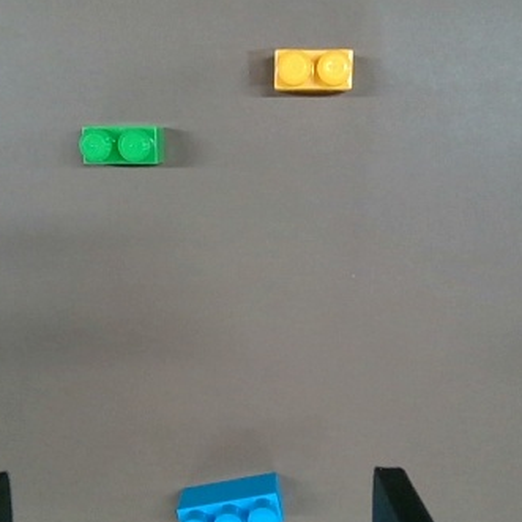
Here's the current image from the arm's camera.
up or down, end-effector frame, gripper line to the yellow block at 303,70, how far
Answer in millimetres.
176 millimeters up
What lateral offset do the fingertips have to make up to be aligned with the green two-stud brick at 108,144 (millimetres)?
91 millimeters left
How close are the fingertips to the blue brick at 231,507, distance-wise (millimetres)?
about 426 millimeters
Check: the yellow block at 303,70 lies to the left of the end effector? Yes or no?
no
How far away along the pointing direction is the green two-stud brick at 108,144 from the gripper fingertips (millimetres)?
about 338 millimeters
